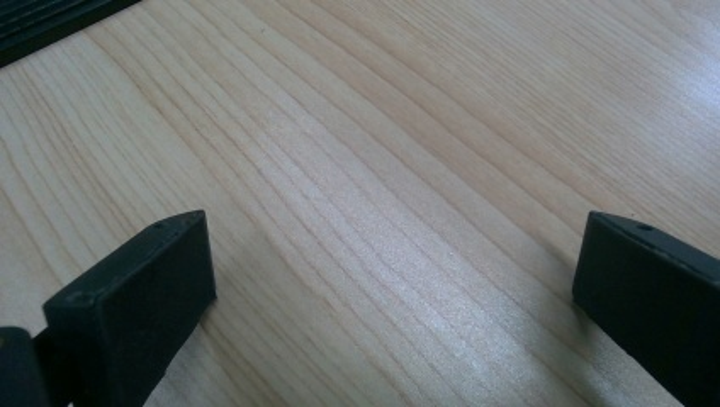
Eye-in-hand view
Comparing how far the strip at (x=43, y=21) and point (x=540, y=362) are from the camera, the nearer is point (x=540, y=362).
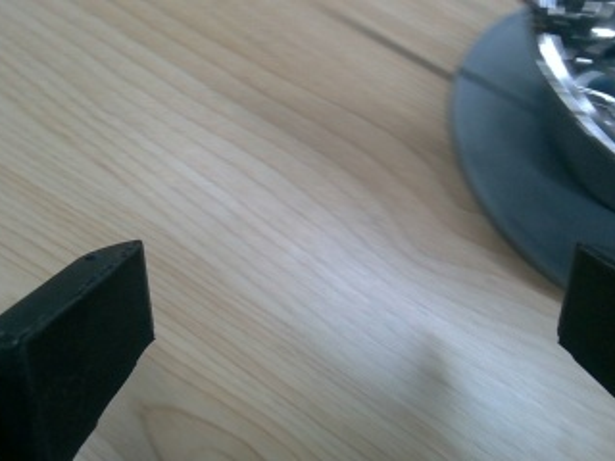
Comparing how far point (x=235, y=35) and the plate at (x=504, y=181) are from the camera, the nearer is the plate at (x=504, y=181).
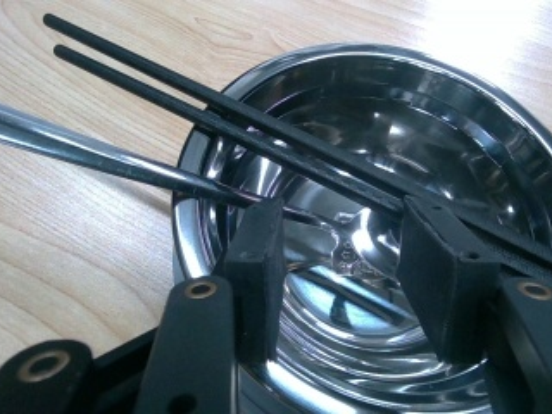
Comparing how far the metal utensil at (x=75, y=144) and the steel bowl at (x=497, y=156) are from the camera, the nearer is the metal utensil.
